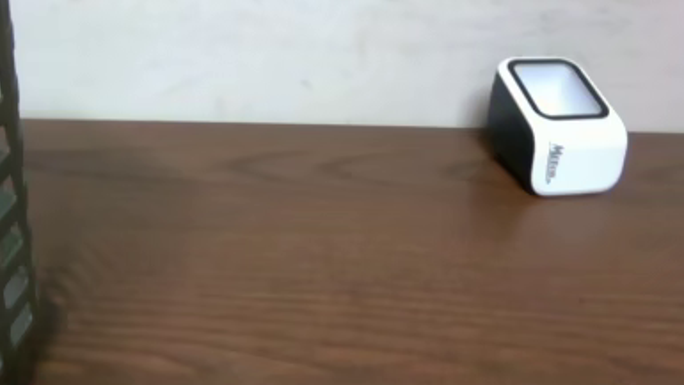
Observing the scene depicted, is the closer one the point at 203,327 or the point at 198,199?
the point at 203,327

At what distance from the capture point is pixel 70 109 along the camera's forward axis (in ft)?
1.93

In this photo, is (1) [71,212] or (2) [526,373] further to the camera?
(1) [71,212]

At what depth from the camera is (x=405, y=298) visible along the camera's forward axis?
37.7 cm

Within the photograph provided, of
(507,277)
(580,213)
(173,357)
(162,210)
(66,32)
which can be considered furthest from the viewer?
(66,32)

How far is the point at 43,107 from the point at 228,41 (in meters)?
0.21

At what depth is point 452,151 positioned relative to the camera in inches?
22.76

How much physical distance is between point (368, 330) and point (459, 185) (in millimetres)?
213

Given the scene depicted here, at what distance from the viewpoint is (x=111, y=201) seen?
45.2cm

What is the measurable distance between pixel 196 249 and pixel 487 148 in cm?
32.2

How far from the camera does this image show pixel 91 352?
1.025 feet

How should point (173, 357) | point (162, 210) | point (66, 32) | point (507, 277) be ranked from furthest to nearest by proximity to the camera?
point (66, 32) > point (162, 210) > point (507, 277) > point (173, 357)

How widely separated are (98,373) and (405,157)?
0.35 m

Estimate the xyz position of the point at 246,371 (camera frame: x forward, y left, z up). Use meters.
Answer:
(0.310, 0.053, -0.099)

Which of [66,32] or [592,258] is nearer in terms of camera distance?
[592,258]

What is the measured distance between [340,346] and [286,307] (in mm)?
46

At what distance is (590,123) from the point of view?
0.50m

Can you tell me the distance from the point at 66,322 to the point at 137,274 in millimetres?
58

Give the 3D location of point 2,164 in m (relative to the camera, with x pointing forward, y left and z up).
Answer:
(0.223, 0.137, 0.012)

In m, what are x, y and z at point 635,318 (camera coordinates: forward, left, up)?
(0.378, -0.186, -0.081)

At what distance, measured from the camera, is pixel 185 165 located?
0.51 m

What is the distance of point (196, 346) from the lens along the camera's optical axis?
324mm

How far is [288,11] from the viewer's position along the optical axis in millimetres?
565
